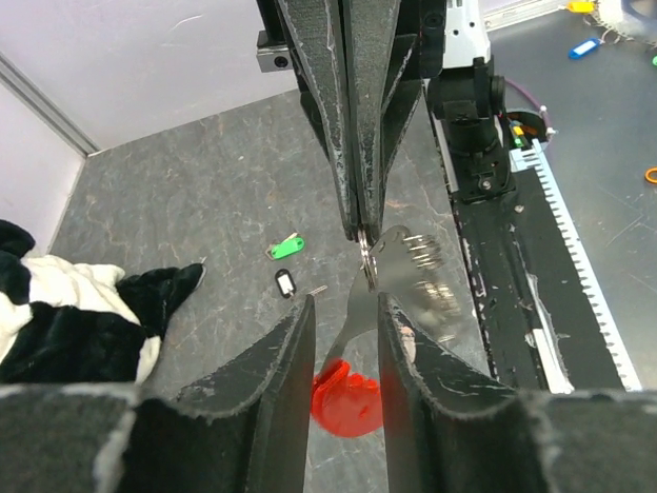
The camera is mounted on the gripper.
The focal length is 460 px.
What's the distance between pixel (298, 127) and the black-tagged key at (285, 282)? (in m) approx. 0.313 meters
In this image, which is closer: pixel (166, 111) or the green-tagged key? the green-tagged key
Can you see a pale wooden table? no
